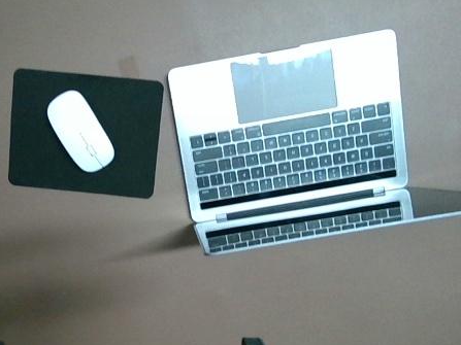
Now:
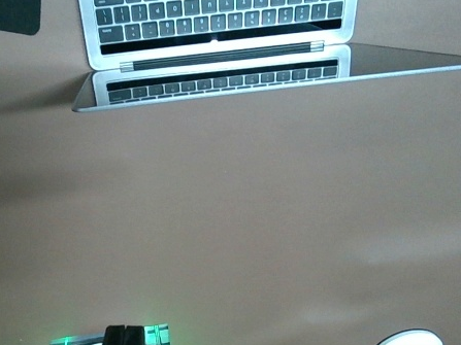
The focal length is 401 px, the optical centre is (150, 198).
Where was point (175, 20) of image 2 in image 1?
[258, 180]
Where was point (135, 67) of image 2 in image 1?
[228, 218]
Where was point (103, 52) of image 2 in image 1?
[202, 207]
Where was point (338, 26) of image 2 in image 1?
[394, 175]
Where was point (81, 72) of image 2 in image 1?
[185, 224]
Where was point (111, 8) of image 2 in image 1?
[208, 176]
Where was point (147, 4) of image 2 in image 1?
[236, 171]
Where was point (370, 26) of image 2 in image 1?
[422, 172]
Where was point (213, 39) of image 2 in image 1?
[290, 192]
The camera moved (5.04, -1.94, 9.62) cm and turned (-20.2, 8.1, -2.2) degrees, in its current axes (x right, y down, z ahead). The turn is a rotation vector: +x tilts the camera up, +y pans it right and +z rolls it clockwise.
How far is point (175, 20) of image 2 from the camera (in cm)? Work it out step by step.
Match in image 1: (258, 180)
Lens distortion: small
With the camera's turn undone = (258, 180) rotated by (20.2, -8.1, 2.2) degrees = (208, 36)
Disparity in x = 208 - 175 = 33 px
Pixels from centre = 208 - 150 = 58 px
Depth = (focal length · move right - pixels from centre · move ahead) / disparity = (401 · 5.04 - 58 · 9.62) / 33 = (2021.04 - 557.96) / 33 = 1463.08 / 33 = 44.3 cm
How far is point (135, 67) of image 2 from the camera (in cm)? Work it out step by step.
Match in image 1: (228, 218)
Lens distortion: small
With the camera's turn undone = (228, 218) rotated by (20.2, -8.1, 2.2) degrees = (174, 76)
Disparity in x = 174 - 135 = 39 px
Pixels from centre = 174 - 150 = 24 px
Depth = (focal length · move right - pixels from centre · move ahead) / disparity = (401 · 5.04 - 24 · 9.62) / 39 = (2021.04 - 230.88) / 39 = 1790.16 / 39 = 45.9 cm
